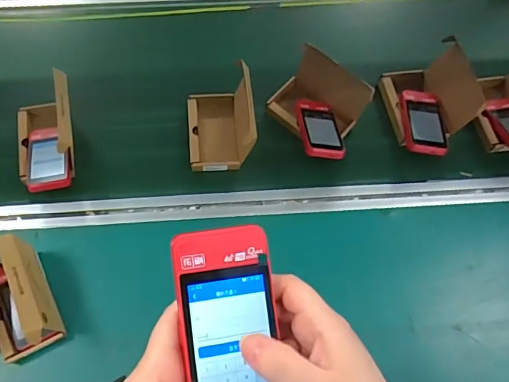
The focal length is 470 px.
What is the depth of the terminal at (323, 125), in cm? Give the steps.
Edges: (311, 100), (327, 159)
Physical size: about 10.4 cm
Size in the image = sqrt((327 - 311)^2 + (159 - 100)^2) = 61 px
Distance from the camera = focal length * physical size / size in the image = 470 * 10.4 / 61 = 80.1 cm
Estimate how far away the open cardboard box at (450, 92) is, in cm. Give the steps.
Edges: (387, 114), (476, 75)
Physical size: about 17.4 cm
Size in the image = sqrt((476 - 387)^2 + (114 - 75)^2) = 97 px
Distance from the camera = focal length * physical size / size in the image = 470 * 17.4 / 97 = 84.3 cm
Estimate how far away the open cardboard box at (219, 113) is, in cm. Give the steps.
Edges: (239, 61), (244, 162)
Physical size: about 16.7 cm
Size in the image = sqrt((244 - 239)^2 + (162 - 61)^2) = 101 px
Distance from the camera = focal length * physical size / size in the image = 470 * 16.7 / 101 = 77.7 cm
